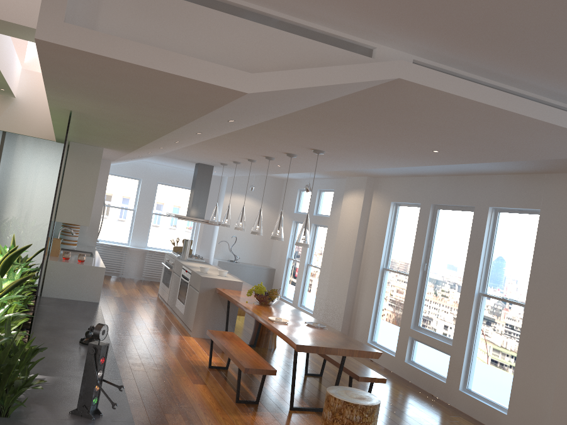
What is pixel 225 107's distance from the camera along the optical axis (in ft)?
9.53

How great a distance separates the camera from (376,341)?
827 centimetres

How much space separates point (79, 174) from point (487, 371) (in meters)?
5.23

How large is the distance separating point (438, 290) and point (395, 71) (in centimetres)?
497

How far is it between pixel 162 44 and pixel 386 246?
21.1 feet

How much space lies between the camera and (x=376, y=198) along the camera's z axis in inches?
347

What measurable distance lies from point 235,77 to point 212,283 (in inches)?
217

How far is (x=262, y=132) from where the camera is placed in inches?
201

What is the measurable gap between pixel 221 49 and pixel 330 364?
5.71 metres

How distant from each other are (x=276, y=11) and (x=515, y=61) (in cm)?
119

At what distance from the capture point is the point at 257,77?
245 centimetres

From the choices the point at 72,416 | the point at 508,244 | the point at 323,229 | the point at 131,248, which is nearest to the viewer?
the point at 72,416

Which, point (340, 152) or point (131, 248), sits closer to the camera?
point (340, 152)

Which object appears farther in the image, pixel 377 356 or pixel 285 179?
pixel 285 179

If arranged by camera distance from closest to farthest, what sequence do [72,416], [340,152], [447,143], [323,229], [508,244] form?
[72,416] → [447,143] → [340,152] → [508,244] → [323,229]

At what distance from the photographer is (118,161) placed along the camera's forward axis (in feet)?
32.9

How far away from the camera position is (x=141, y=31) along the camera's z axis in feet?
7.84

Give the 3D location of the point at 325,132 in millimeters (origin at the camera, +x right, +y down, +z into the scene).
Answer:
(346, -654, 4586)

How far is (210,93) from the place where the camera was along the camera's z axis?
257 centimetres

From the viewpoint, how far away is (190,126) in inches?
155

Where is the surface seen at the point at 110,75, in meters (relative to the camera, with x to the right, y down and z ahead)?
(-0.80, -0.63, 2.56)

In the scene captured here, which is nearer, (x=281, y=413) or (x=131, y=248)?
(x=281, y=413)

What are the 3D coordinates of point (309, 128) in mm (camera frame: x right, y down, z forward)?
(213, -679, 4506)
